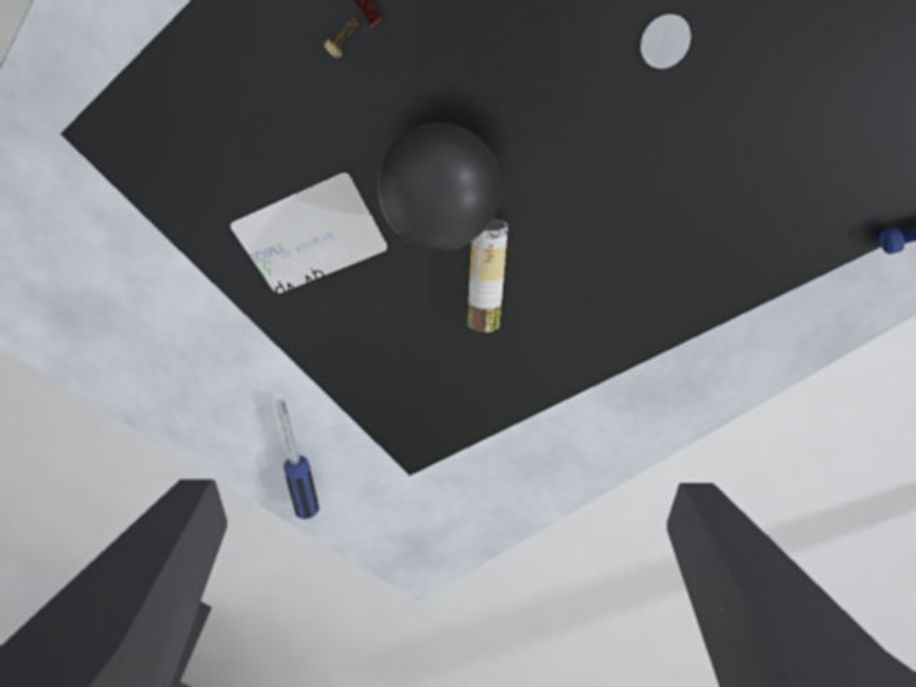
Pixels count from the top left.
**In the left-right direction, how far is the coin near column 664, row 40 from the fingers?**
0.110 metres right, approximately.

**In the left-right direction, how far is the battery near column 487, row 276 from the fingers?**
0.021 metres right, approximately.

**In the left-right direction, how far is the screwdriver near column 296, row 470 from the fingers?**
0.125 metres left, approximately.

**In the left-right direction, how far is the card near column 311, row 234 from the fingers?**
0.089 metres left, approximately.

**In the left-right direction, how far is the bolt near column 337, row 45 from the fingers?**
0.059 metres left, approximately.

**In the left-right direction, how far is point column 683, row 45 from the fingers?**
0.120 metres right, approximately.

